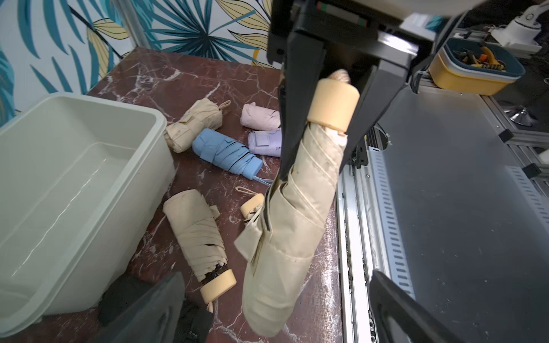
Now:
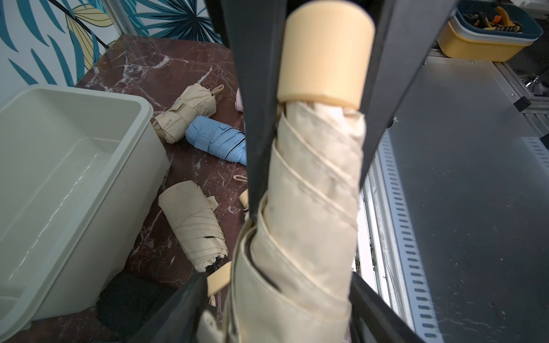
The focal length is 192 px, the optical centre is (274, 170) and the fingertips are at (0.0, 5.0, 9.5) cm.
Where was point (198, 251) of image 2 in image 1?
[199, 258]
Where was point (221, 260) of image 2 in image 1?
[220, 268]
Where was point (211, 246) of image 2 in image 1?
[212, 254]
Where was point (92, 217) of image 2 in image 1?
[105, 219]
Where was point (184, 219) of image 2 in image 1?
[187, 226]
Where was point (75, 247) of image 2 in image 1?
[88, 247]
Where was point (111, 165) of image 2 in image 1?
[126, 171]
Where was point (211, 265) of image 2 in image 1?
[211, 272]
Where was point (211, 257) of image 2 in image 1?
[211, 264]
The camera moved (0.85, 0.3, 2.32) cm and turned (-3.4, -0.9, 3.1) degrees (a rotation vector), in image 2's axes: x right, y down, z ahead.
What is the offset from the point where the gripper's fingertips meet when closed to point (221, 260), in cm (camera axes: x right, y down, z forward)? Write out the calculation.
Match in image 1: (220, 268)
Lens distortion: small
Without the rotation = (220, 268) rotated by (3.4, 0.9, -3.1) degrees = (230, 256)
Shift in x = 230 − 221 = 9 px, too small to triangulate
Depth by eye ≈ 32.0 cm
Right of the camera ≈ -8.8 cm
Down from the camera ≈ 14.0 cm
Offset = (right, down, depth) − fingertips = (-8.8, 14.0, 32.0) − (0.0, 5.0, 9.5) = (-8.8, 9.0, 22.5) cm
Between the fingers? no
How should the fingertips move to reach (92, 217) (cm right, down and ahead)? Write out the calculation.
Match in image 1: (105, 219)
Lens distortion: small
Without the rotation = (105, 219) rotated by (3.4, 0.9, -3.1) degrees = (115, 215)
Shift in x = 115 − 92 = 23 px
Pixels from centre = 115 − 274 = -159 px
Depth = (focal length × move right − pixels from centre × move ahead) ÷ shift = (192 × 0.85 − (-159) × 2.32) ÷ 23 = (163.2 − (-368.88)) ÷ 23 = 532.08 ÷ 23 = 23.1 cm
Right of the camera ≈ -21.9 cm
Down from the camera ≈ 5.3 cm
Offset = (right, down, depth) − fingertips = (-21.9, 5.3, 23.1) − (0.0, 5.0, 9.5) = (-21.9, 0.3, 13.6) cm
Between the fingers? no
